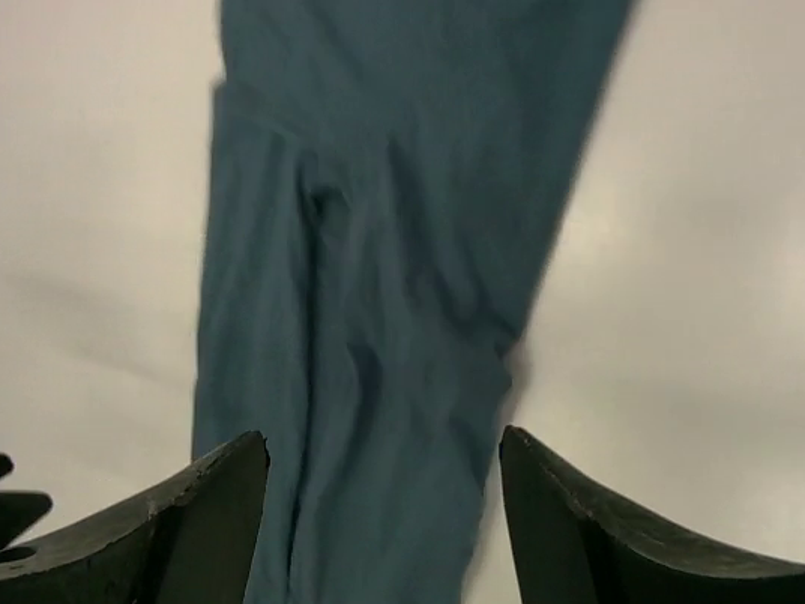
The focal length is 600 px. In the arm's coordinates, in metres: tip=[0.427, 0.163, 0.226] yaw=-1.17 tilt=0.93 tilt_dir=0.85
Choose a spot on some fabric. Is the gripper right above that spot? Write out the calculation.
Fabric: pixel (395, 146)
Spot straight below the gripper: (577, 379)
Offset right in the picture ≈ -0.097 m
Offset up in the picture ≈ 0.130 m
Picture right, in the arm's axes = (cos(yaw), sin(yaw)) = (cos(-1.17), sin(-1.17)) = (0.390, -0.921)
Picture up, in the arm's axes = (-sin(yaw), cos(yaw)) = (0.921, 0.390)
Move = offset right · picture right + offset up · picture up = -0.097 · (0.390, -0.921) + 0.130 · (0.921, 0.390) = (0.082, 0.140) m
New position = tip + move = (0.427, 0.163) + (0.082, 0.140) = (0.509, 0.303) m
Length of the move = √(0.082² + 0.140²) = 0.162 m
Lined up (within 0.02 m)? 0.162 ≥ 0.02, so no
